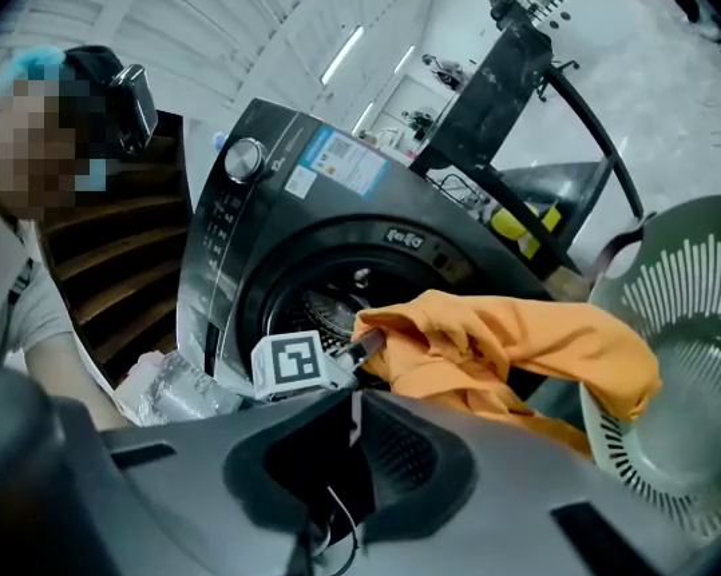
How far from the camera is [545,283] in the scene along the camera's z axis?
51.5 centimetres

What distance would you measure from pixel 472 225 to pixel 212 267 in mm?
425

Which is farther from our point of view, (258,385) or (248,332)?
(248,332)

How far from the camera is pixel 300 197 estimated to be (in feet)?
0.85

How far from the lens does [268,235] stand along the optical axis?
0.28 metres

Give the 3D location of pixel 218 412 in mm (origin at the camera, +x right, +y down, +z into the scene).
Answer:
(-536, 469, 595)

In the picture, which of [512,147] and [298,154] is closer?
[298,154]

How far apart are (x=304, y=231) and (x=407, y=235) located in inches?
5.86

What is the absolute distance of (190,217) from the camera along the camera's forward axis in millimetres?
1396

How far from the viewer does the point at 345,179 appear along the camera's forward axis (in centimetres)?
25.2

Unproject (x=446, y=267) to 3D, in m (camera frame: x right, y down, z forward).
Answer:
(0.134, -0.032, 0.301)

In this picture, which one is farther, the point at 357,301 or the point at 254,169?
the point at 357,301

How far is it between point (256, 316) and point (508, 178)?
1303 millimetres

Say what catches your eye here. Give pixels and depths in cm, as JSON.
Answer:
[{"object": "washing machine", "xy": [265, 242], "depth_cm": 28.0}]

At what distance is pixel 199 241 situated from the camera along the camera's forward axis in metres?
0.28

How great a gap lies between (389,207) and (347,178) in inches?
2.77

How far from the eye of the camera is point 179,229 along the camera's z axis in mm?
1320

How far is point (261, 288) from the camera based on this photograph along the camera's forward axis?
313 millimetres
